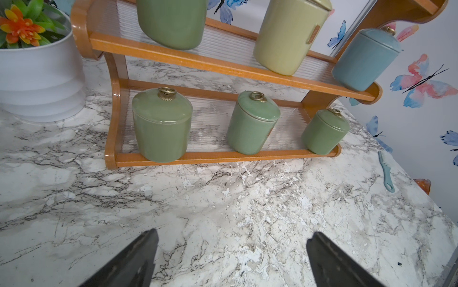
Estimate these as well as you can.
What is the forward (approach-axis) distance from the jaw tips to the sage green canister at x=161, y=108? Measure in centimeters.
13.4 cm
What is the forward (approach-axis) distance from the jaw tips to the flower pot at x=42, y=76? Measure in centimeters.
14.6 cm
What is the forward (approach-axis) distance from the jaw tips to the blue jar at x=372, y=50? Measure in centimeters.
24.0 cm
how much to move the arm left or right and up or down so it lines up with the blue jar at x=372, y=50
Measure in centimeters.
23.4 cm to the right, 10.1 cm up
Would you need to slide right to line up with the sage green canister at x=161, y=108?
no
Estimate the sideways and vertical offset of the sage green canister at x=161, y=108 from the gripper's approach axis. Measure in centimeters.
8.6 cm to the left, 3.8 cm up
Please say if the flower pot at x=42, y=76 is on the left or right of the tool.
left
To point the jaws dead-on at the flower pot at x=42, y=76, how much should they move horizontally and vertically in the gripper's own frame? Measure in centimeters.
22.8 cm to the left, 7.1 cm up
